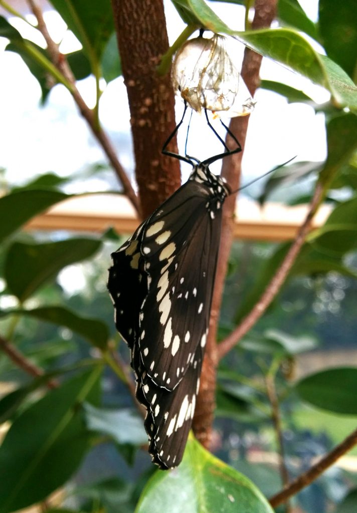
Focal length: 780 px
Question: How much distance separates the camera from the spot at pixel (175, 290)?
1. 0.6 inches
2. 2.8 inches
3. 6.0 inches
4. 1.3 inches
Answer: 3

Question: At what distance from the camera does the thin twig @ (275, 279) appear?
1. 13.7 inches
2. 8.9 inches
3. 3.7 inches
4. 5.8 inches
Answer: 2

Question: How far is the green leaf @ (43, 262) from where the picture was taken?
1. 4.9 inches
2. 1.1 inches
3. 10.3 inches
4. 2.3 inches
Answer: 3

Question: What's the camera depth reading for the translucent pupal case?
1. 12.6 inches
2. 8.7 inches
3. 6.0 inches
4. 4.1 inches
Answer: 3

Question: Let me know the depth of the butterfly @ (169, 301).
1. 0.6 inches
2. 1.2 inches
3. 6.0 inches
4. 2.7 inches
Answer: 3

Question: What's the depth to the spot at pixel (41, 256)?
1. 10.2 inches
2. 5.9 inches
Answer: 1

